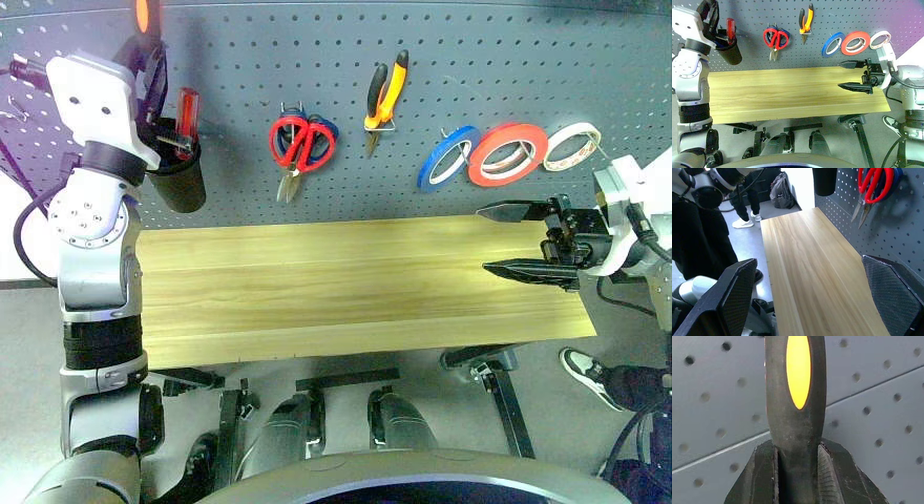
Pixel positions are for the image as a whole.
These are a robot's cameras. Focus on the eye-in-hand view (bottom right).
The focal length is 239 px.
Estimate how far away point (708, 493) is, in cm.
14.9
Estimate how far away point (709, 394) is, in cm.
14.7
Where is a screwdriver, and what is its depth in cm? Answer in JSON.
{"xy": [795, 400], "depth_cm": 8.4}
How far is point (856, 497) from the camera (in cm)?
6.5
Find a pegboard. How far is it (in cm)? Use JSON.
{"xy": [672, 400], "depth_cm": 14.4}
